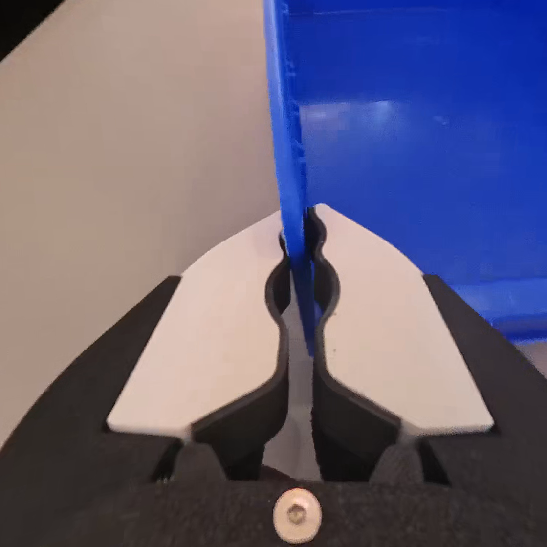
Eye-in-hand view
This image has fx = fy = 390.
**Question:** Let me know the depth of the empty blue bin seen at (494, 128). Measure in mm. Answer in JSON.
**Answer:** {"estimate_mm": 230}

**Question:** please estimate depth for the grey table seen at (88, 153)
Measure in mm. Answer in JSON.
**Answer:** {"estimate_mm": 244}

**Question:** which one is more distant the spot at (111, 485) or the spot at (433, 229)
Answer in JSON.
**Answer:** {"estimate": "spot at (433, 229)"}

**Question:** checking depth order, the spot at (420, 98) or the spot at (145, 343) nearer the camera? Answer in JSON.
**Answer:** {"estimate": "spot at (145, 343)"}

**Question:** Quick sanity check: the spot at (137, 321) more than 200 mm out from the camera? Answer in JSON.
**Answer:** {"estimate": false}

